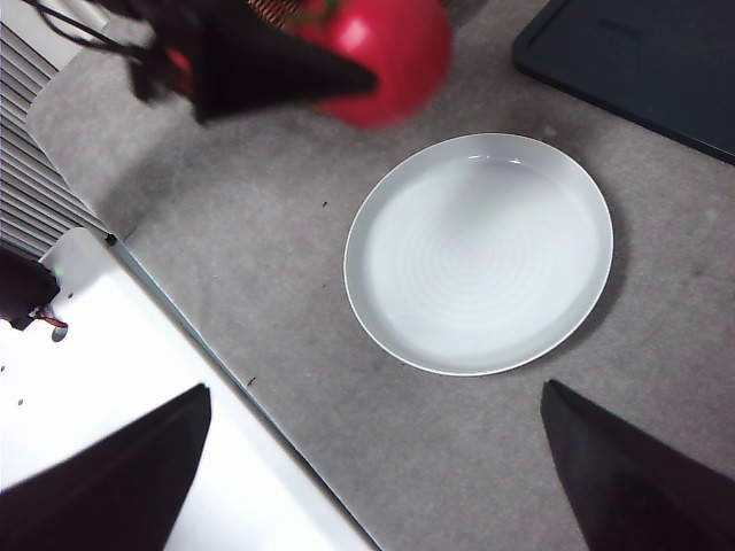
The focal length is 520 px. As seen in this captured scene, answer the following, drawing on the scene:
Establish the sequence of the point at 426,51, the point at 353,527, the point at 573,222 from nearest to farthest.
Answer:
the point at 426,51 < the point at 353,527 < the point at 573,222

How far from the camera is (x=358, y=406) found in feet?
1.188

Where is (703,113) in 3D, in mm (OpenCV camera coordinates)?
(221, -109, 352)

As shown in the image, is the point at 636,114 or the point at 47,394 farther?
the point at 47,394

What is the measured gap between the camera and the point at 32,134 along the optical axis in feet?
2.144

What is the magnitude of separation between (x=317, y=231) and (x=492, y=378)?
0.190 m

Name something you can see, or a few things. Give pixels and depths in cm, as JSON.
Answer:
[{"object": "tomato", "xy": [386, 52], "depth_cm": 23.6}, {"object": "plate", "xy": [379, 310], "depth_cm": 37.9}]

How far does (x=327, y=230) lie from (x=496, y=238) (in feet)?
0.462

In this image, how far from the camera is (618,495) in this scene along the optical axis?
90mm

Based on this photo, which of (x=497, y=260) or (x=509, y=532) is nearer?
(x=509, y=532)

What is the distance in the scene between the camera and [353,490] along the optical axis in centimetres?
34.1

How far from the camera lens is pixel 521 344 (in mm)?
334

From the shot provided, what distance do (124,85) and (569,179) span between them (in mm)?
533

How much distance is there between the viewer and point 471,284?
365mm

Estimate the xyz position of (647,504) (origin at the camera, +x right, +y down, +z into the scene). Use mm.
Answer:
(43, 36, 82)

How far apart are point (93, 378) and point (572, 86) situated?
1.523 feet

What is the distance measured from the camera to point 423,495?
32.5 centimetres

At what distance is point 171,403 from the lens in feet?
0.358
